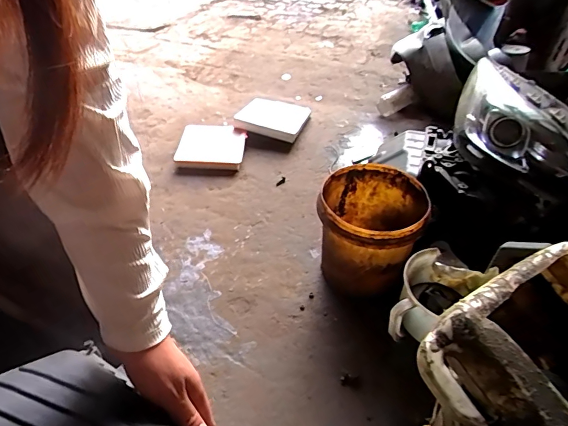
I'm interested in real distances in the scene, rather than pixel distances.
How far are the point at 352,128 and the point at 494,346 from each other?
4.692ft

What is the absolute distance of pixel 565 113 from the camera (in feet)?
3.078

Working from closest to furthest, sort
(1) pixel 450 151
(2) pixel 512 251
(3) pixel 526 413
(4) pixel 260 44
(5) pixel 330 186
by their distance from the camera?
(3) pixel 526 413
(2) pixel 512 251
(5) pixel 330 186
(1) pixel 450 151
(4) pixel 260 44

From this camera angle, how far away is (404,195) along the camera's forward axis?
3.667 ft

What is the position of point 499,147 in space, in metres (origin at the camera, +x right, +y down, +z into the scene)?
(0.554, -0.168, 1.080)

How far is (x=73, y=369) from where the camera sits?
1.277 feet

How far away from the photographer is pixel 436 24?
1840 millimetres

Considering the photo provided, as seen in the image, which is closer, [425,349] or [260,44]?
[425,349]

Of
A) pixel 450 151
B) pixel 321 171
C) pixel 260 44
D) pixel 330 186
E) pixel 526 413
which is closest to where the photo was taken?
pixel 526 413

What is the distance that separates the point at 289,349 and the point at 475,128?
2.541 feet

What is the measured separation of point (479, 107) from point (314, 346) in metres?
0.790

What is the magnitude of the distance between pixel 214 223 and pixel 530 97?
93.1 cm

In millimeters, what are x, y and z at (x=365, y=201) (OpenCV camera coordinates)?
(230, -33, 1192)

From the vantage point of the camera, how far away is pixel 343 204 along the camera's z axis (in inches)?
47.11

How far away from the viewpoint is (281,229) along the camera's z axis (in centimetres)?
132.4

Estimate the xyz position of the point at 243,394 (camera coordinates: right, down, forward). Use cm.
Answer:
(-8.7, 39.2, 90.6)

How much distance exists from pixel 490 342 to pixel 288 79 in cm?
195.8

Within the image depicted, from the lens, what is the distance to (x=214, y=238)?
1273 mm

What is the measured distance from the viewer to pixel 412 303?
2.654 feet

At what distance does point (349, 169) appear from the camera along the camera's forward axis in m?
1.128

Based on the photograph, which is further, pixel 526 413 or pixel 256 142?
pixel 256 142

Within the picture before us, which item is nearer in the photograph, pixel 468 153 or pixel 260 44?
pixel 468 153

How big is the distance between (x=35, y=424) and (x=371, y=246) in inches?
29.13
